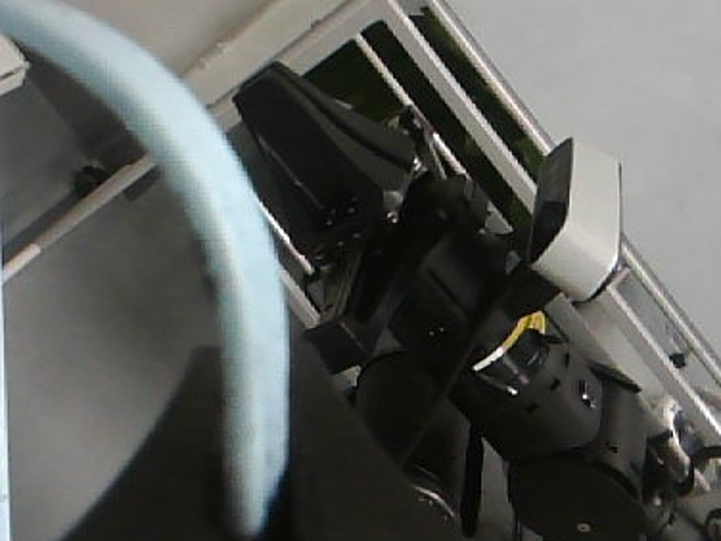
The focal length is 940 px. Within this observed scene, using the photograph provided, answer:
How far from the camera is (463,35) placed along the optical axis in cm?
106.8

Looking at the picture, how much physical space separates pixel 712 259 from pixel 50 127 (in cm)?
110.2

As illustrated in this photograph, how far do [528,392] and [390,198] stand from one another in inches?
4.17

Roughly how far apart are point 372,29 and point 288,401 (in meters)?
1.048

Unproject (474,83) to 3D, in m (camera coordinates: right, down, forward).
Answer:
(0.131, -0.215, 1.088)

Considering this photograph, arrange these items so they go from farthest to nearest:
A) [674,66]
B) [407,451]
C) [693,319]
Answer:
[693,319] > [674,66] > [407,451]

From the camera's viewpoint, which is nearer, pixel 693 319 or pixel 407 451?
pixel 407 451

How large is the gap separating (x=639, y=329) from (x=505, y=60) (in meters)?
0.351

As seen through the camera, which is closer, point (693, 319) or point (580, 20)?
point (580, 20)

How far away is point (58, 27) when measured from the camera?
3.68 inches

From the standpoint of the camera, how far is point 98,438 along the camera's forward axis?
1.471 metres

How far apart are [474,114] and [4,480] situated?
86.8 cm

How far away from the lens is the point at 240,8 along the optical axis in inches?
57.95

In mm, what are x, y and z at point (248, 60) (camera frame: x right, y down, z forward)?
(-181, -341, 1503)

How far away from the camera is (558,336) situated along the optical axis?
17.36 inches

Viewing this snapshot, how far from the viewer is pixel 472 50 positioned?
1072 mm

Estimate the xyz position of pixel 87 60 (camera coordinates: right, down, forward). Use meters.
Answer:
(-0.027, -0.021, 0.091)

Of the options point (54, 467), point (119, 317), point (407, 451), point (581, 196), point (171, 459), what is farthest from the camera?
point (119, 317)

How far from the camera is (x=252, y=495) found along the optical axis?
91mm

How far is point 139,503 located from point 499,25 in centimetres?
103.5

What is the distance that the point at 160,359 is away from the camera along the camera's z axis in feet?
5.399

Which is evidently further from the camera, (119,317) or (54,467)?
(119,317)

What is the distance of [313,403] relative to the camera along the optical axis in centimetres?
10.1
